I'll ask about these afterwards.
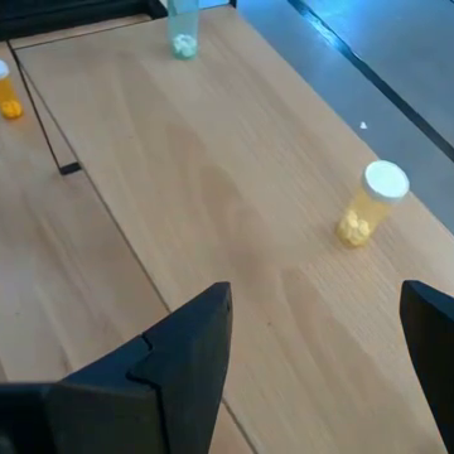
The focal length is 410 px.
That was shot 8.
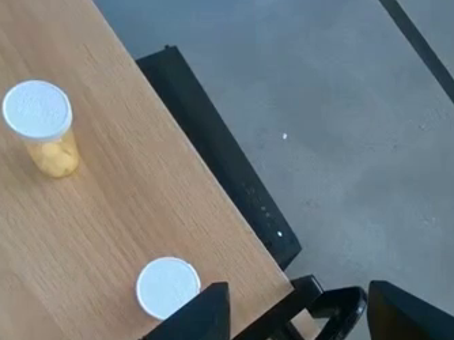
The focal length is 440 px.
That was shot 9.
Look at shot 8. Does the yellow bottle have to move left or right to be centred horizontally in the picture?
Left.
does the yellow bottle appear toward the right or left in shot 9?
Left.
